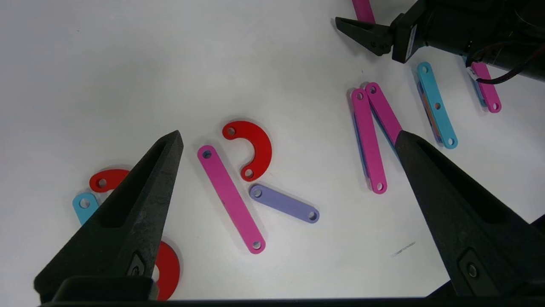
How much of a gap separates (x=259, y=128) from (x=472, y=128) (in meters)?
0.30

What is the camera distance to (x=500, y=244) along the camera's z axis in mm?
69

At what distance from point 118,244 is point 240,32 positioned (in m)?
0.29

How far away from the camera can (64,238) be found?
0.881ft

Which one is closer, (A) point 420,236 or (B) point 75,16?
(B) point 75,16

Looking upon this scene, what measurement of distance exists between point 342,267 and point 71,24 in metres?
0.40

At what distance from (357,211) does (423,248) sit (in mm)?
110

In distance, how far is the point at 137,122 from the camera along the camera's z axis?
284mm

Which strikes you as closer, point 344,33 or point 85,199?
point 85,199

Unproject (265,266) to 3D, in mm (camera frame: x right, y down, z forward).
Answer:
(-5, 131, 312)

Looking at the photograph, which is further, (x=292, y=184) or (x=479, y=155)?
(x=479, y=155)

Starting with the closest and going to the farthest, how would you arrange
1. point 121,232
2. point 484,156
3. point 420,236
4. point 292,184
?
1. point 121,232
2. point 292,184
3. point 420,236
4. point 484,156

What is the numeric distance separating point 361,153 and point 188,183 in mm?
208

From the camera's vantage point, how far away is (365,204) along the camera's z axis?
341mm

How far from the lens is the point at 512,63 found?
23.6 centimetres

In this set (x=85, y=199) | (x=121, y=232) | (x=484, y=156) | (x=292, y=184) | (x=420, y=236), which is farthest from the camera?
(x=484, y=156)

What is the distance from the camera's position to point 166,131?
0.951 ft

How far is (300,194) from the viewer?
1.057ft

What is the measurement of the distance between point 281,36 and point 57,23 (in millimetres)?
230

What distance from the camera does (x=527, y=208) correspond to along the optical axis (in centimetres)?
39.9

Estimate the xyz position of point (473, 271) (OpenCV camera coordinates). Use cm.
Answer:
(5.8, 3.4, 7.7)

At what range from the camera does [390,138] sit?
340 mm

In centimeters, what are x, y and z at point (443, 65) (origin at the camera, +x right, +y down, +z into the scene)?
(23.6, -11.7, 36.9)
